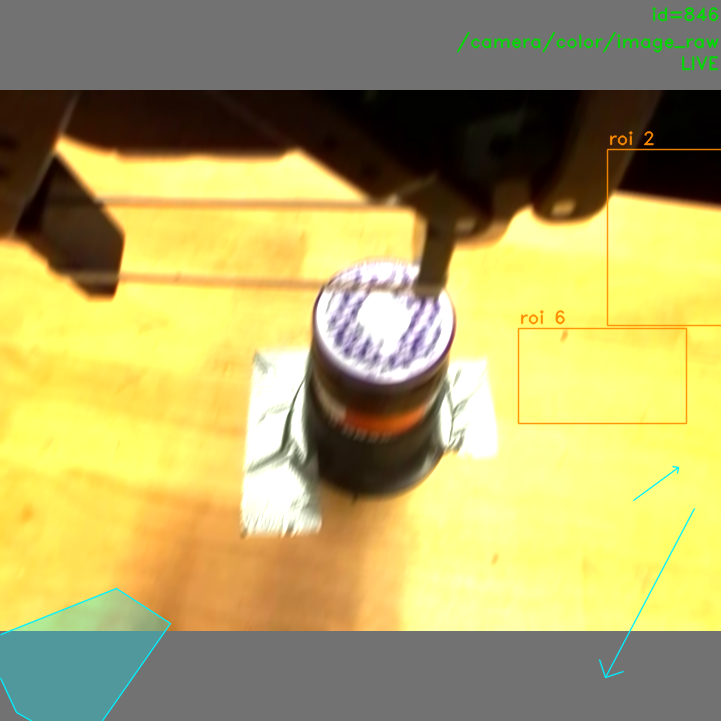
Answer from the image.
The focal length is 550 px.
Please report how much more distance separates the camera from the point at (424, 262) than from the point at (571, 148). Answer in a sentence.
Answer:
Behind the point at (571, 148), at a greater camera distance, sits the point at (424, 262), by 4.4cm.
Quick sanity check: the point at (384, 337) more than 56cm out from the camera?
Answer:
nope
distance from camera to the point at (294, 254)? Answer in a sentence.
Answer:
The point at (294, 254) has a depth from the camera of 43.9cm.
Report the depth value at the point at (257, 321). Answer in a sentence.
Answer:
The distance from the camera to the point at (257, 321) comes out to 41.0cm.
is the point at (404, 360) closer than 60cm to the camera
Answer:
yep
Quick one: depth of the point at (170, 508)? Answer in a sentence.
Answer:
Along the camera's viewing axis, the point at (170, 508) is 34.8cm out.
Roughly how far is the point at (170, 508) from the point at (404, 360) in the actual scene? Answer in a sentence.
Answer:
The estimated distance from the point at (404, 360) to the point at (170, 508) is 19.6cm.
